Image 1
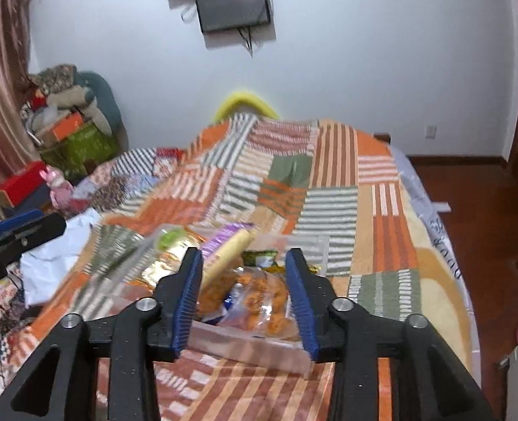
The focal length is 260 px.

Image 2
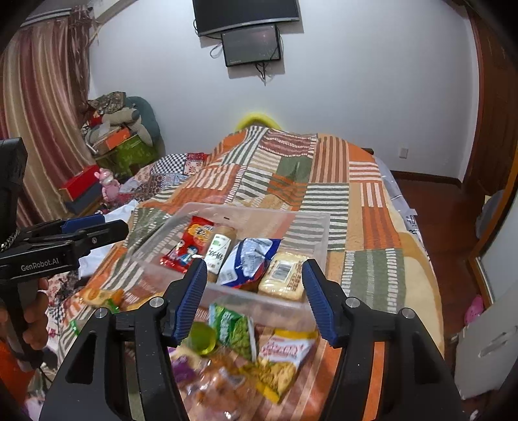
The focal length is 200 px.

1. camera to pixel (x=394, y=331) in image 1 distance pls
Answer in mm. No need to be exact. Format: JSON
{"result_mm": 66}
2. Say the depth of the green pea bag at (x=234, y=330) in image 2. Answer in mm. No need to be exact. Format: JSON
{"result_mm": 191}
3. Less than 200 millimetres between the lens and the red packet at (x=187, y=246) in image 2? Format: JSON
{"result": false}
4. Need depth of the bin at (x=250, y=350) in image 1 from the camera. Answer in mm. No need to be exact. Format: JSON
{"result_mm": 227}
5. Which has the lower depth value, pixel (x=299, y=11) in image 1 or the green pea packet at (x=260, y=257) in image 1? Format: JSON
{"result": "green pea packet at (x=260, y=257) in image 1"}
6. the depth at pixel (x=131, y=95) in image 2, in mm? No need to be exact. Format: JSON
{"result_mm": 1361}
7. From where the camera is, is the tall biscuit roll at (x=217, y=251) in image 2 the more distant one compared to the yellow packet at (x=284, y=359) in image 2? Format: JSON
{"result": true}
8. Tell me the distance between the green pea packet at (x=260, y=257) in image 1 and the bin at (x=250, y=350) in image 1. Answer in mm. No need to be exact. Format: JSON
{"result_mm": 126}
